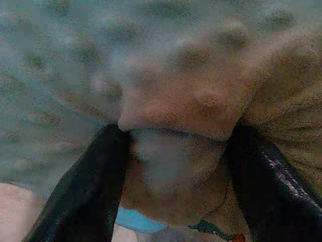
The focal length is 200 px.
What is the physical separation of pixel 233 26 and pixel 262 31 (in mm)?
11

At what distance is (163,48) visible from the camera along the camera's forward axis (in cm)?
6.9

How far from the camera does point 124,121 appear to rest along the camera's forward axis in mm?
79

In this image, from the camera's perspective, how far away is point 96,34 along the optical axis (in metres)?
0.070

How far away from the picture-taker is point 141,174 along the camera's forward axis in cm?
9.3

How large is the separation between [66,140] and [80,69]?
0.119ft

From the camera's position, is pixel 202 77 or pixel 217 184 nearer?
pixel 202 77

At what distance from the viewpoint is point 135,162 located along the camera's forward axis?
9.2 cm

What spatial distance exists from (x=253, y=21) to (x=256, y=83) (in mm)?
21

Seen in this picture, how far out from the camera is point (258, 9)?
67 millimetres

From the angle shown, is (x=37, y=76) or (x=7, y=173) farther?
(x=7, y=173)

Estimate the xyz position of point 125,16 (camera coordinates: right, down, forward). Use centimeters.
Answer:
(-1.2, -3.4, 6.7)

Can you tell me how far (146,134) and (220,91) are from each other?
33mm

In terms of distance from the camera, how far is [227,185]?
95mm

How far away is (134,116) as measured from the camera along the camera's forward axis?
7.5 centimetres

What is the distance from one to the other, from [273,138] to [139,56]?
6.3 cm

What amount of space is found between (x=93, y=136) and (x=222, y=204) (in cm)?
6.8

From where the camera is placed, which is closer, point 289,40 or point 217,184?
point 289,40

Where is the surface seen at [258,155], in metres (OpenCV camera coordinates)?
(0.035, 0.013, 0.073)

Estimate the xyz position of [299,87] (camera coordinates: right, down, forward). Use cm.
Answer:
(5.1, -1.2, 7.5)

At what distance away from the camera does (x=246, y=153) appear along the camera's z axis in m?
0.079
